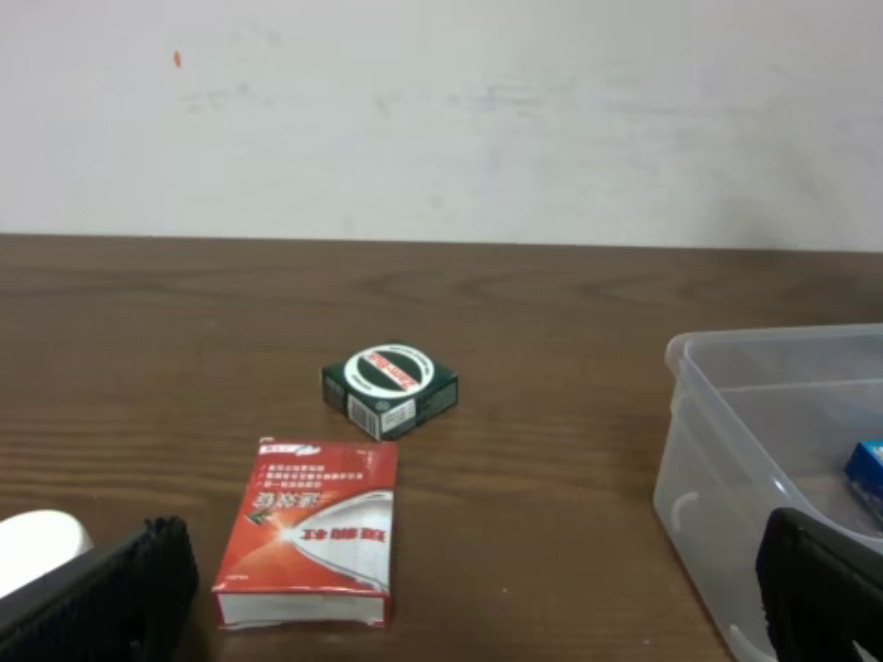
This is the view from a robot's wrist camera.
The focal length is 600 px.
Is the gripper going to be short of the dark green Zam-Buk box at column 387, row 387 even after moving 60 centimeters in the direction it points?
No
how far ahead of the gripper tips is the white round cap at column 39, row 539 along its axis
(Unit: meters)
0.052 meters
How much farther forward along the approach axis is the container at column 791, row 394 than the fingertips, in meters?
0.198 meters
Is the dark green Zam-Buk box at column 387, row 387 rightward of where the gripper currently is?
No
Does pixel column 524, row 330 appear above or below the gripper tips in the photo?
Above
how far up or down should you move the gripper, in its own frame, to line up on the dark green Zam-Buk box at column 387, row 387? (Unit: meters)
Down by 0.117 meters
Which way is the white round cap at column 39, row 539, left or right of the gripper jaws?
Left
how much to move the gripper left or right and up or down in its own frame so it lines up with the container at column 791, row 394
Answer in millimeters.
Right by 174 millimeters, down by 96 millimeters
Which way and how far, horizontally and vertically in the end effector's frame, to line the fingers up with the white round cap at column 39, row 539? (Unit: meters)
Left by 0.118 meters, down by 0.052 meters
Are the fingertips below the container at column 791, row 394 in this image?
Yes
